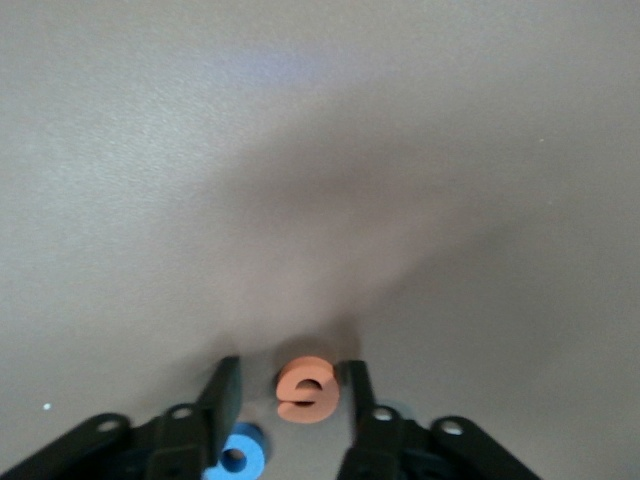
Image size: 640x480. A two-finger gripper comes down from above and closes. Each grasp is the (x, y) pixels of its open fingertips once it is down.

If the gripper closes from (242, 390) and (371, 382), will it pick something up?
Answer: Yes

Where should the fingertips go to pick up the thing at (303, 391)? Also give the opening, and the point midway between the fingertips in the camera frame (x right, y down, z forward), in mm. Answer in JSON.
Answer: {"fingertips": [[252, 388], [362, 382]], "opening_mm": 45, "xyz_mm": [-6, 58, 156]}

